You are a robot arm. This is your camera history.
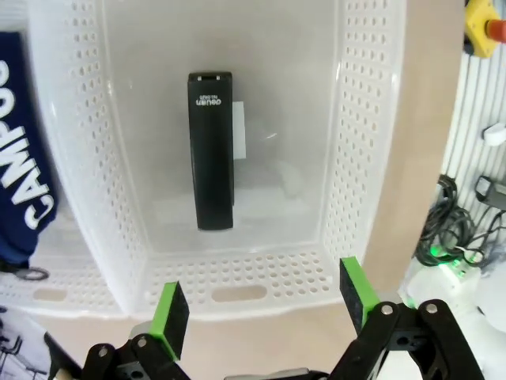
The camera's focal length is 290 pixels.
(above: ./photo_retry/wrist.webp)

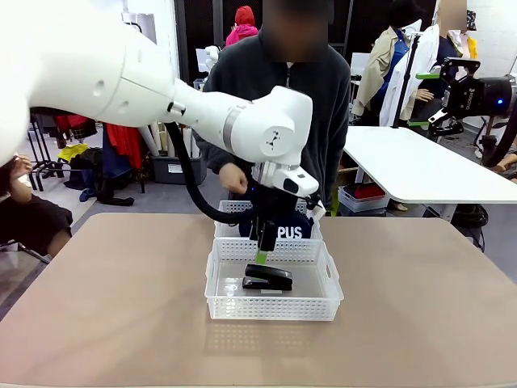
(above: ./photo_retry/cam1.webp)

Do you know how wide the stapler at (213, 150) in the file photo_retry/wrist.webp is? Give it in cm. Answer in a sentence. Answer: The estimated width of the stapler at (213, 150) in the file photo_retry/wrist.webp is 2.9 centimetres.
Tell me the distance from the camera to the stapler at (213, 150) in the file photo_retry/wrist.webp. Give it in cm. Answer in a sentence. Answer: The distance between the lens and the stapler at (213, 150) in the file photo_retry/wrist.webp is 19.4 centimetres.
